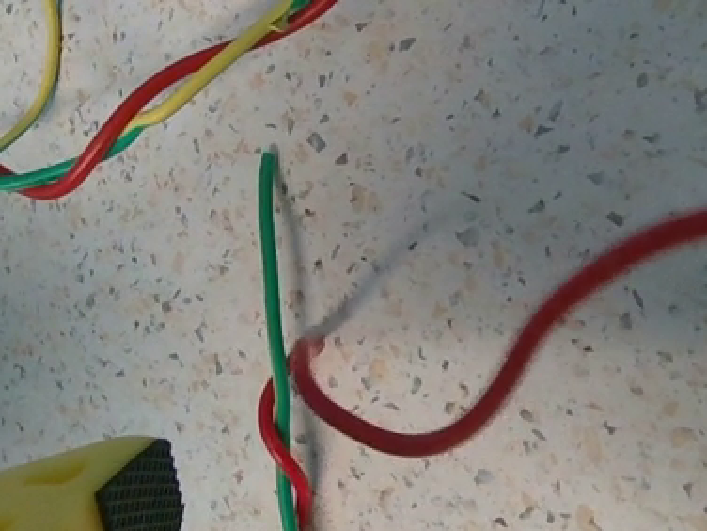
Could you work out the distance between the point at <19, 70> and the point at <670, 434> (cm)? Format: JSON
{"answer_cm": 19.4}
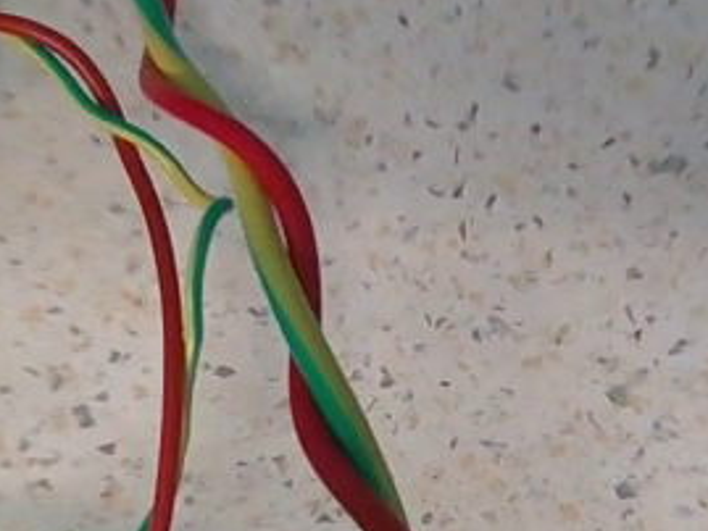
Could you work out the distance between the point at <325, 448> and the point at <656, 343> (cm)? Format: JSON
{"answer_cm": 11.9}
